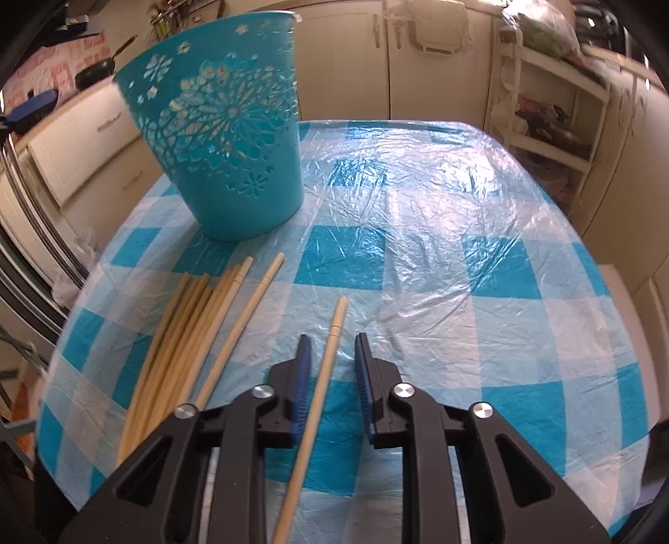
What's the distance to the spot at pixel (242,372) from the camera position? Maybe 12.7 centimetres.
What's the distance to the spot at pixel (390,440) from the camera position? Maybe 6.5 centimetres.
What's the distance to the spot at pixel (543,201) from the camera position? Maybe 18.5 centimetres.
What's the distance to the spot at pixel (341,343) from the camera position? Maybe 13.2 centimetres.
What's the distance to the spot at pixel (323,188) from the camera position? Maybe 22.4 centimetres.
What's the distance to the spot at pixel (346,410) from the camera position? Maybe 11.0 centimetres.
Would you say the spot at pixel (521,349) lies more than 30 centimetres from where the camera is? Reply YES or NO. NO
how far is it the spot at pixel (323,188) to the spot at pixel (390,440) Best guess: 20.7 centimetres.
